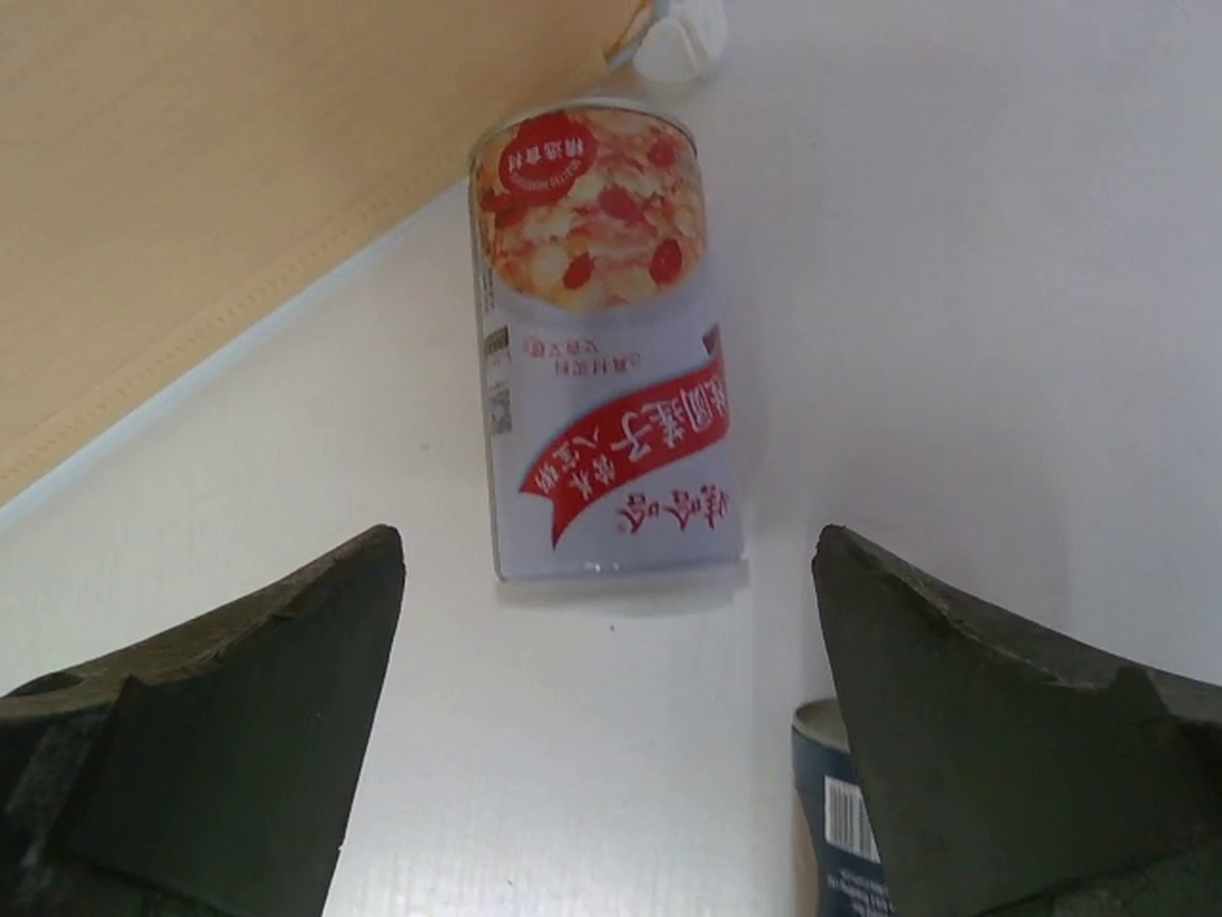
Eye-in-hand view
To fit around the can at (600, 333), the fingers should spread 6cm.
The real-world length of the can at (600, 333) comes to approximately 11cm.
